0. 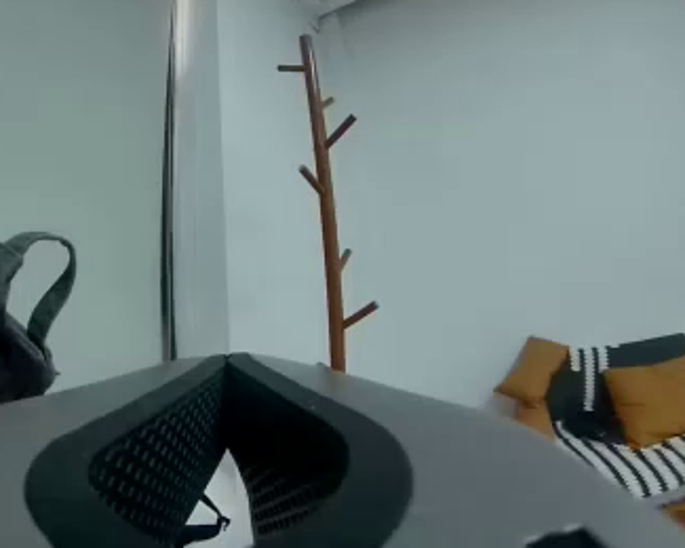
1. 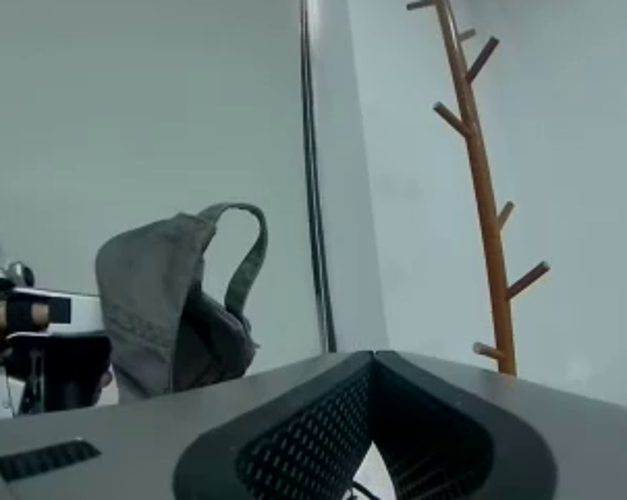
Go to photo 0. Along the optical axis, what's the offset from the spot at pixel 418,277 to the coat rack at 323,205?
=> about -0.93 meters
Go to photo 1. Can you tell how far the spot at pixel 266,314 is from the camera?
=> about 0.89 meters
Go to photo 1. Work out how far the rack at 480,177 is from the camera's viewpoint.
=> about 0.46 meters
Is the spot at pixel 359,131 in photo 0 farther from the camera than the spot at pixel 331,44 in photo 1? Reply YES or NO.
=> YES
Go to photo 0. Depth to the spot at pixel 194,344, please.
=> about 0.90 meters
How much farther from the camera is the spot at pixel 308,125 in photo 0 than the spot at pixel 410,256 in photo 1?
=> 0.52 meters
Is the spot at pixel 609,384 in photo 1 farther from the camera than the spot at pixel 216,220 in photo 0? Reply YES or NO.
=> YES
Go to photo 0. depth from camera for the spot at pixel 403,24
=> about 1.46 meters
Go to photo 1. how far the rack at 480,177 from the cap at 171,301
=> about 0.48 meters
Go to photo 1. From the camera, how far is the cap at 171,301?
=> about 0.17 meters
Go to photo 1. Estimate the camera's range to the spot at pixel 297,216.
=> about 0.94 meters
